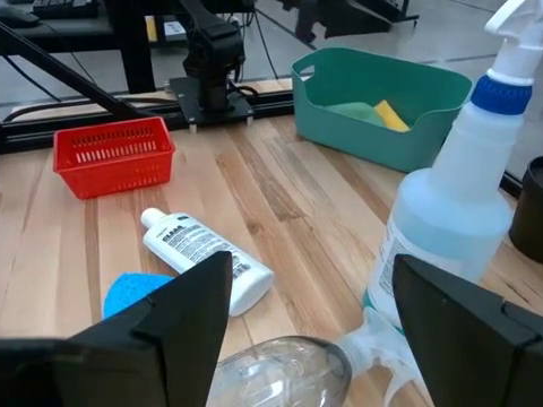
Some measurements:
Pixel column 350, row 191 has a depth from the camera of 54.7 centimeters.
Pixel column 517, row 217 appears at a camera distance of 45.6 centimeters.
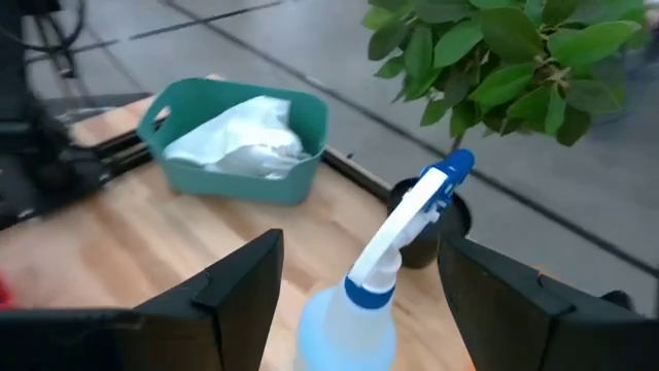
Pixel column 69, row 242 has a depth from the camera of 47.1 centimeters.
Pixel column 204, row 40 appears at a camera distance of 283.6 centimeters.
